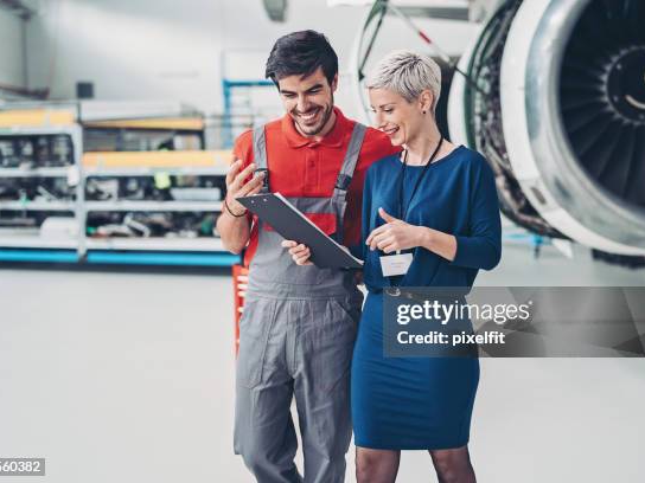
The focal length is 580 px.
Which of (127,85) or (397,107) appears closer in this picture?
(397,107)

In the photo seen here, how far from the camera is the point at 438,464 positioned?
4.22ft

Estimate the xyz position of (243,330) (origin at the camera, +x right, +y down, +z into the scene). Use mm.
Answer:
(-194, 221, 1420)

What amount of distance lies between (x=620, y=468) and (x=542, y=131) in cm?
122

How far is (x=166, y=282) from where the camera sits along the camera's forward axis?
17.4ft

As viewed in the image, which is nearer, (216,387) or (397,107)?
(397,107)

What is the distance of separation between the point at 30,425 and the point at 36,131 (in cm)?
424

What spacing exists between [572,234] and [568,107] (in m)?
0.59

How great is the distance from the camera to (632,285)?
5.06m

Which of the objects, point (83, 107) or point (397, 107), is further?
point (83, 107)

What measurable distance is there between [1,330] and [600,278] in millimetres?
4854

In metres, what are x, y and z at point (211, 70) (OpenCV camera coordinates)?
(-2.08, -3.21, 10.80)

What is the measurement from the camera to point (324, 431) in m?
1.37

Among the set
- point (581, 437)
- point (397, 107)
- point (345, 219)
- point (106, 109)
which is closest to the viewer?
point (397, 107)

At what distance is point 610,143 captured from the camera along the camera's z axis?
254cm

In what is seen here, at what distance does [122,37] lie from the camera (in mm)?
10946

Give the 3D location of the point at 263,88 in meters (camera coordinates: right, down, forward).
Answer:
(-1.02, -2.67, 10.02)

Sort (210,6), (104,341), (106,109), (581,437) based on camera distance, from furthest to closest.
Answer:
(210,6)
(106,109)
(104,341)
(581,437)

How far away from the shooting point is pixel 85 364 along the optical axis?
3017 mm

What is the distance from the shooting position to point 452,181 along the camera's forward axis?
3.89 ft

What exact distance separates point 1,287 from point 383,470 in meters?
4.76

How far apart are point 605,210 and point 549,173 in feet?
0.80

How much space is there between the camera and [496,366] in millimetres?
2980
